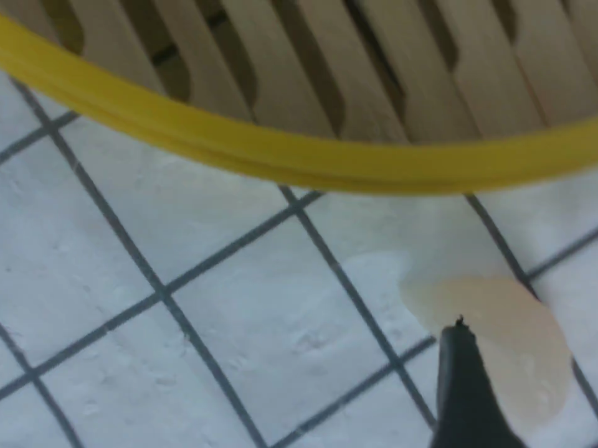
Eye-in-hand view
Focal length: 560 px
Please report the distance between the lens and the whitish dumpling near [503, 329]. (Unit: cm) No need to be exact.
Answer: I'd say 15 cm.
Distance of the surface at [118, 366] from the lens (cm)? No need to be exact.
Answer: I'd estimate 15 cm.
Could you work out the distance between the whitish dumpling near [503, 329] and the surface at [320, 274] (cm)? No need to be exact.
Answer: About 5 cm, straight-line.
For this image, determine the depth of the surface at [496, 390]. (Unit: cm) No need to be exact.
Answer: It's roughly 15 cm from the lens.
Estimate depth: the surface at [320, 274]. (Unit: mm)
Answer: About 149 mm.
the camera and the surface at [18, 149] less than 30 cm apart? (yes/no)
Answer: yes
